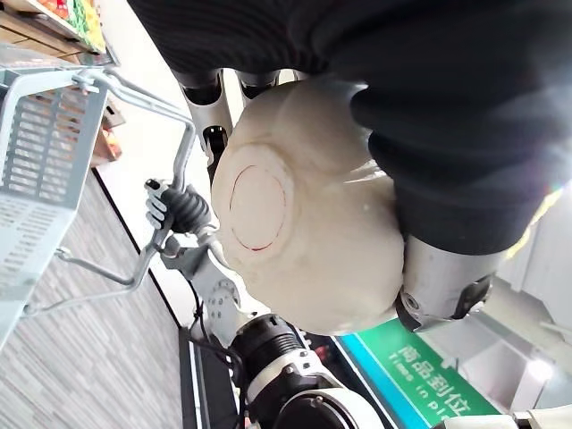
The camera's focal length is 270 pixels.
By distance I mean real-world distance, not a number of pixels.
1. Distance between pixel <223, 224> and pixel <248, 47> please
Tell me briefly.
The straight-line distance between pixel <223, 224> and pixel <248, 47> is 58 mm.
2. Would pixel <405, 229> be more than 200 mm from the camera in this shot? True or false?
false
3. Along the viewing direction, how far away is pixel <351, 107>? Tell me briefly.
Judging by eye, pixel <351, 107> is 66 mm from the camera.
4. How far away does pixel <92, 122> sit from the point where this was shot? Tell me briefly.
Looking through the camera, pixel <92, 122> is about 423 mm away.
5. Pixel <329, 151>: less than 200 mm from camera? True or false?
true
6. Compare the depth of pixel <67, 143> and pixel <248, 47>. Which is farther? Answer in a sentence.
In this photo, of pixel <67, 143> and pixel <248, 47>, the more distant one is pixel <67, 143>.
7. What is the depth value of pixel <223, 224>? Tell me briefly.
Pixel <223, 224> has a depth from the camera of 101 mm.
